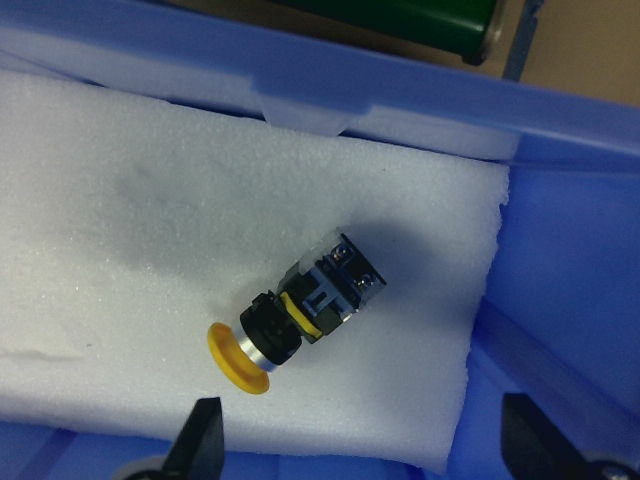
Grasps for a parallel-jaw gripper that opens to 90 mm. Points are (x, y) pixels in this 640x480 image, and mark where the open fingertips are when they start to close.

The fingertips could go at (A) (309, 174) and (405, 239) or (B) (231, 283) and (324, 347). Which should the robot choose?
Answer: B

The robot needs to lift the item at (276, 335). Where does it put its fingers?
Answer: [[259, 262], [332, 338]]

